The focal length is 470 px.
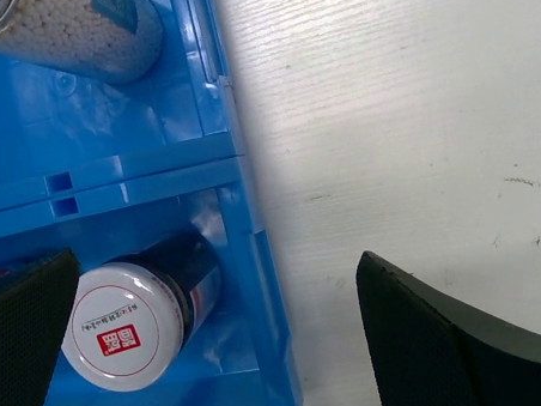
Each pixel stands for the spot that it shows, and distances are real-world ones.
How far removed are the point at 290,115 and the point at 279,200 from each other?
0.052 metres

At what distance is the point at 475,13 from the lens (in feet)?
0.872

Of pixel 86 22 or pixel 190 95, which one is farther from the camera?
pixel 190 95

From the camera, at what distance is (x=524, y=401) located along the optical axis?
6.5 cm

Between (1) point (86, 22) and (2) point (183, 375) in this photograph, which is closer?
(1) point (86, 22)

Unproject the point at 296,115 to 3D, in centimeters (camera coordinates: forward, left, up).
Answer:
(28.6, -1.5, 5.3)

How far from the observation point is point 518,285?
281 millimetres

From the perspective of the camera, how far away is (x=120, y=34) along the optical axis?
23.2cm

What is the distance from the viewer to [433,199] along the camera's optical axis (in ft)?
0.923

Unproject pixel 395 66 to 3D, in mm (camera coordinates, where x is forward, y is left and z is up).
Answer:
(275, -71, 78)

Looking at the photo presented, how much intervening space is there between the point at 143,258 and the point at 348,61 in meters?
0.162

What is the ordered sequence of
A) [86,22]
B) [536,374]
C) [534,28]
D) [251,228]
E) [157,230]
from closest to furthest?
[536,374], [86,22], [251,228], [534,28], [157,230]

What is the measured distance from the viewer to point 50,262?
0.418 feet

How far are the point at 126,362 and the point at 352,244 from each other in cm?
14.9

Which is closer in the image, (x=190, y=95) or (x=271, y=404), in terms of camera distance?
(x=271, y=404)

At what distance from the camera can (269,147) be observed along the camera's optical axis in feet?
0.953

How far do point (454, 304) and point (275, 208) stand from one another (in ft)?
0.645

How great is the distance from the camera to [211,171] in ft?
0.733

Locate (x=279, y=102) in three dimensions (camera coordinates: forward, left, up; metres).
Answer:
(0.286, -0.005, 0.061)

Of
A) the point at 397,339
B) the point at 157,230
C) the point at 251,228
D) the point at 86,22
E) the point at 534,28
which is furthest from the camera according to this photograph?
the point at 157,230

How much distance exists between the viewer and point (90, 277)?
0.211 m

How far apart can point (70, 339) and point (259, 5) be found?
214 millimetres

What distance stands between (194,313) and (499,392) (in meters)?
0.184
